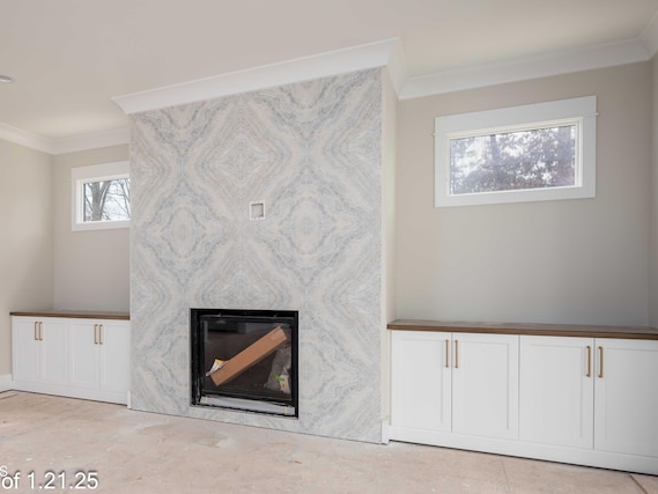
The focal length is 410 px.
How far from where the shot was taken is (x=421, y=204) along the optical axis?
10.8 ft

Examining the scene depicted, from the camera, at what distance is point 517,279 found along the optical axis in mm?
3015

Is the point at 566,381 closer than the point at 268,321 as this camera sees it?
Yes

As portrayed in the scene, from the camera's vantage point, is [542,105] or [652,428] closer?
[652,428]

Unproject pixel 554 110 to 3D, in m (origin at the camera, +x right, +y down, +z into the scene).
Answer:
(1.65, -1.00, 2.93)

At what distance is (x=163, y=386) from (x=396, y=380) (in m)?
1.99

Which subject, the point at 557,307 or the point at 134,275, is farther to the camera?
the point at 134,275

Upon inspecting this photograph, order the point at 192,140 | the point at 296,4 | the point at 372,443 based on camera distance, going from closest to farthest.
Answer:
1. the point at 296,4
2. the point at 372,443
3. the point at 192,140

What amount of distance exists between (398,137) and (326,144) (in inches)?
28.1

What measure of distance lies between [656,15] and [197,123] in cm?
327

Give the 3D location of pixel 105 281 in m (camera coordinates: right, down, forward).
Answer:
(-2.47, 0.38, 4.58)

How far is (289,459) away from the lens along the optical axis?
103 inches

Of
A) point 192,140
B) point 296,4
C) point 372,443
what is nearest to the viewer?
point 296,4

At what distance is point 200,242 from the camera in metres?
3.41

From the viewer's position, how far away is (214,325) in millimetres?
3344

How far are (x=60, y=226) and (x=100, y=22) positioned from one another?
3.16 m

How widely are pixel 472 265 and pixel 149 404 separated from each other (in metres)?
2.95

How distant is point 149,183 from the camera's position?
3629mm

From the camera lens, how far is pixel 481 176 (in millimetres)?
3188

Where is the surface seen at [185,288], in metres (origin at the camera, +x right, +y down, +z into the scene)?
(-1.20, 0.35, 3.45)

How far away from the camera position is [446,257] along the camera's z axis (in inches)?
127

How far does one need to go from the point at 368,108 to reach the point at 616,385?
2403 mm

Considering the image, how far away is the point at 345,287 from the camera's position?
115 inches
